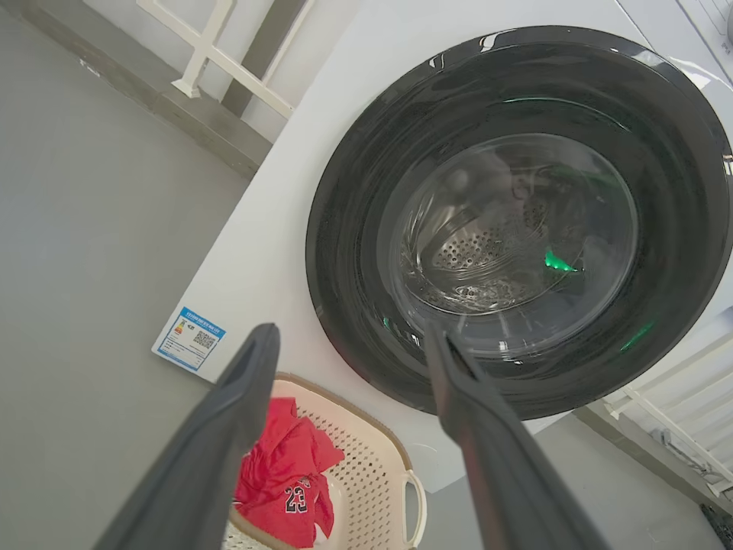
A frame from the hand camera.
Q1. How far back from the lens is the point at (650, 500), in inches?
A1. 56.4

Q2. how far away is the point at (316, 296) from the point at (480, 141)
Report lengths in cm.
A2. 24.6

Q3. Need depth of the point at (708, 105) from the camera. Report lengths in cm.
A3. 32.2

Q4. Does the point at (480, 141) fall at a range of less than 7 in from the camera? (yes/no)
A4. No

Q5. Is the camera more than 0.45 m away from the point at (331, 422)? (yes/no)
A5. Yes

